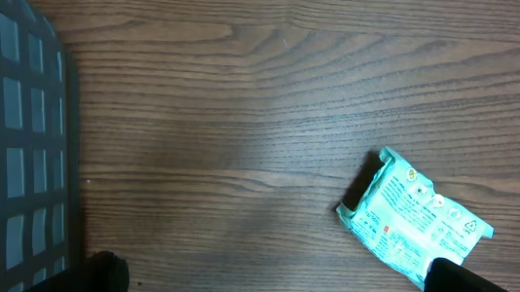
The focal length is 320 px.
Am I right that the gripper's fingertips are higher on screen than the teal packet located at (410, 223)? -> no
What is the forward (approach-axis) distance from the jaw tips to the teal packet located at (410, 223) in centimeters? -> 13.2 cm
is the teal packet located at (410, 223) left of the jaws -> no
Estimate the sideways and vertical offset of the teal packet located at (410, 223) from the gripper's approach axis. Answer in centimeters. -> 10.9 cm to the right; 8.3 cm down
